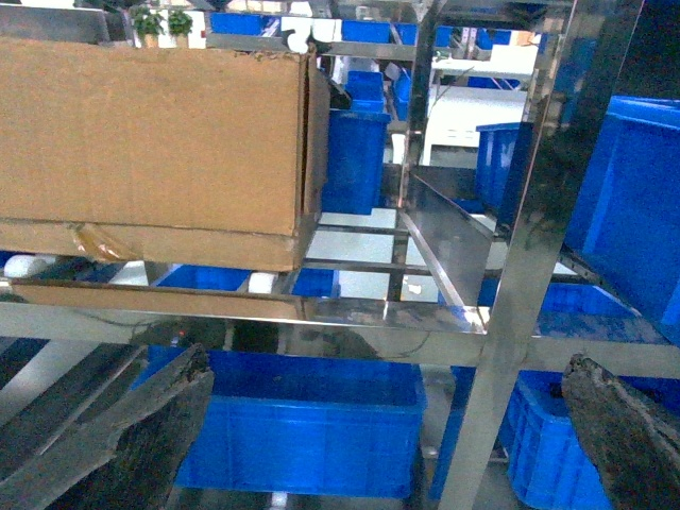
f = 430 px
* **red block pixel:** can't see any red block
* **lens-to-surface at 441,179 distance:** 1.02 metres
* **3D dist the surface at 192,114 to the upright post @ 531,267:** 0.30 metres
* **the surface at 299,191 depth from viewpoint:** 0.39 metres
